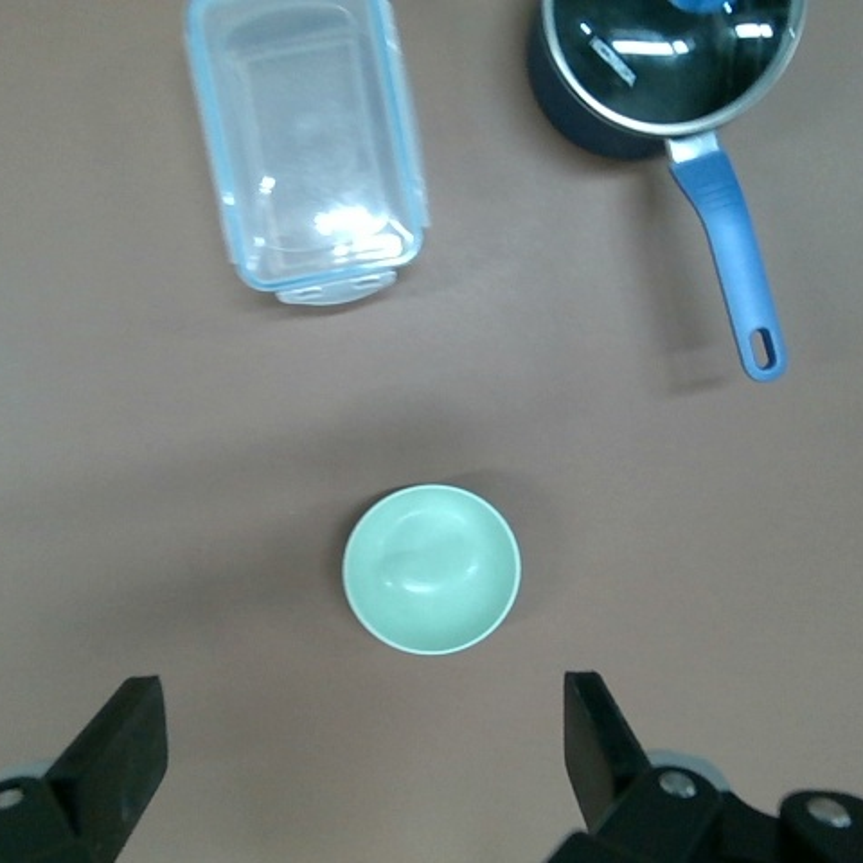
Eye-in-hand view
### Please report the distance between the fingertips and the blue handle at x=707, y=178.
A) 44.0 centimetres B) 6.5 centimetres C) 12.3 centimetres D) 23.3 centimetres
A

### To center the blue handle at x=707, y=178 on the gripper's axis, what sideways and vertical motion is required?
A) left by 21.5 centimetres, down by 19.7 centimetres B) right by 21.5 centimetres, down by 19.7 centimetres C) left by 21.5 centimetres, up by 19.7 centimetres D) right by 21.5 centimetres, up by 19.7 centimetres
D

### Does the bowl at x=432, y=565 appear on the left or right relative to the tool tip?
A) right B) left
A

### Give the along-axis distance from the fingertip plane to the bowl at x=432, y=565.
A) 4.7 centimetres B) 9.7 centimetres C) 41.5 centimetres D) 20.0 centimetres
C

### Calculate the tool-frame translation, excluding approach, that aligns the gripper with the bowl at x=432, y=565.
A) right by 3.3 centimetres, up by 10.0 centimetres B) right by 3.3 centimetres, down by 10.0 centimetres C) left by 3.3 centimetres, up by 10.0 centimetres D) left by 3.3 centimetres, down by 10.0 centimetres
B

